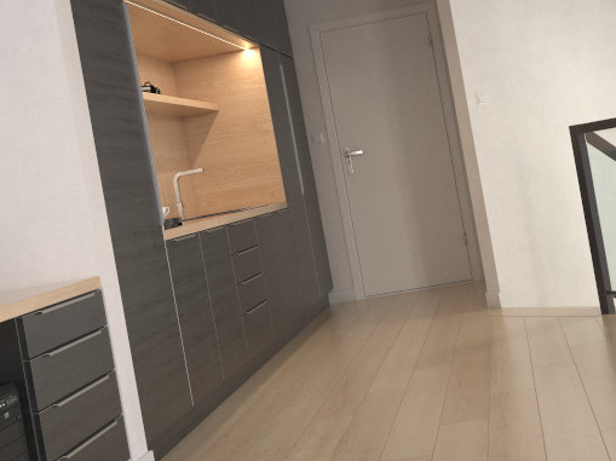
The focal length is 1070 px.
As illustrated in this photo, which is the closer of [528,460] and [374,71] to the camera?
[528,460]

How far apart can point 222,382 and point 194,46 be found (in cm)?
230

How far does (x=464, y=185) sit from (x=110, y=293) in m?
4.65

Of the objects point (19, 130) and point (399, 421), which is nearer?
point (19, 130)

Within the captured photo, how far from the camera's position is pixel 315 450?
12.7 ft

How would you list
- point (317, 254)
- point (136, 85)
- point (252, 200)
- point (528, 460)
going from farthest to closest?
point (317, 254) → point (252, 200) → point (136, 85) → point (528, 460)

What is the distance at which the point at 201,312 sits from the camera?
15.8 feet

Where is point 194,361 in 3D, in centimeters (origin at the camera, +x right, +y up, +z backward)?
(-48, -55, -460)

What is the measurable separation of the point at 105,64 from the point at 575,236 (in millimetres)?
3783

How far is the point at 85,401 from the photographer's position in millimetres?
3459

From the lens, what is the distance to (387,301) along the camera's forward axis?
777cm

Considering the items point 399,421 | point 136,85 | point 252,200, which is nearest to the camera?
point 399,421

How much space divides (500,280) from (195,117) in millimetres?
2258

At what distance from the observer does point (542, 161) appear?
266 inches

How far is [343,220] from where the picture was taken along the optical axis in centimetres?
820

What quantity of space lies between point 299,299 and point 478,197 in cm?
134

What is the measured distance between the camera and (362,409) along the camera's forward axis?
14.4 feet

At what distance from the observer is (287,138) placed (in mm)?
7412

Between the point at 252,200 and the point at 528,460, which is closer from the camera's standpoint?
the point at 528,460

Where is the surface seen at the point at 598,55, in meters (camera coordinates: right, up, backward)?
(1.96, 1.18, -7.12)

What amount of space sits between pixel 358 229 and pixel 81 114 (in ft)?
15.0

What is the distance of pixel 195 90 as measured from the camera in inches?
278

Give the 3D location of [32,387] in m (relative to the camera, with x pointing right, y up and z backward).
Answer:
(-0.79, -0.45, -3.14)
